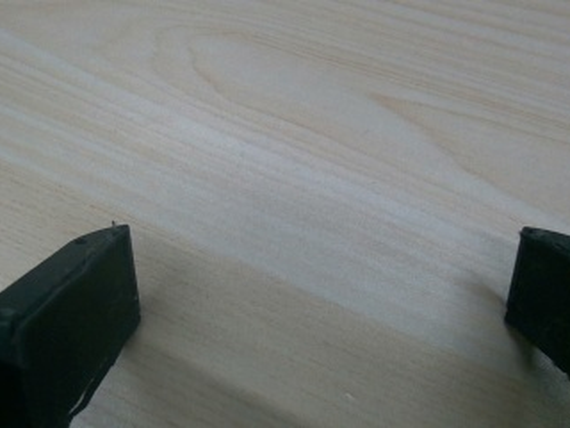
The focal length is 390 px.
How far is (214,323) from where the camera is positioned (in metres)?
0.10

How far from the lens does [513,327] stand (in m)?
0.09

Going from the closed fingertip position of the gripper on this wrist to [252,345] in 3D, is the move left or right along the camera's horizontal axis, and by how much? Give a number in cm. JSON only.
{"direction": "left", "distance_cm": 1.8}

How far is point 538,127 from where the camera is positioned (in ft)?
0.40

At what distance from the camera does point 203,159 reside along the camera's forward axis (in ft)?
0.39

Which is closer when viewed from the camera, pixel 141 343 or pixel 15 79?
pixel 141 343

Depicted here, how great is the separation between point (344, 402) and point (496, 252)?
0.185 feet

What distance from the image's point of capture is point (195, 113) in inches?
4.95

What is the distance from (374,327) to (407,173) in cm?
4.7

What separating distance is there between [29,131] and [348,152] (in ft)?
0.33

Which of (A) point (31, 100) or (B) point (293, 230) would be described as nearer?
(B) point (293, 230)

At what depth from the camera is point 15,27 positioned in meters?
0.14

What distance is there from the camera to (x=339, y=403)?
0.09 m

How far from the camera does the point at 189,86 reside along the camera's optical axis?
13.1 cm

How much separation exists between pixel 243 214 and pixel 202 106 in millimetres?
43

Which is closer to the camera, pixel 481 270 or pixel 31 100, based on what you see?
pixel 481 270

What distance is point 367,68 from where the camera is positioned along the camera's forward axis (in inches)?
5.30

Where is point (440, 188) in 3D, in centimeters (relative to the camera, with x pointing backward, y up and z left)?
(-11.2, 0.8, -4.5)

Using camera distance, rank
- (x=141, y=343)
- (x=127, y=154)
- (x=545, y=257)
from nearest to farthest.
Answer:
1. (x=545, y=257)
2. (x=141, y=343)
3. (x=127, y=154)

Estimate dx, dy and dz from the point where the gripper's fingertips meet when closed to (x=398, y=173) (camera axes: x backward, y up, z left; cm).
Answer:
(-0.2, 1.8, -2.4)

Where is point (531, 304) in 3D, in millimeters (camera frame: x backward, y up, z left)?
(-77, -18, -50)

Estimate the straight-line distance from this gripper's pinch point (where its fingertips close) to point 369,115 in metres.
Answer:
0.04

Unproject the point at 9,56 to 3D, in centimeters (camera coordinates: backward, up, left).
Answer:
(-13.8, 5.7, 9.9)

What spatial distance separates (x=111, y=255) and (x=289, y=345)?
4.6cm

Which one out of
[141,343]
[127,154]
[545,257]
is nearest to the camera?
[545,257]

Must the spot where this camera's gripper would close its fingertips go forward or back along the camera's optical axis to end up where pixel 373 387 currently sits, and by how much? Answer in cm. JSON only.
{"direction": "back", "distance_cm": 2.4}
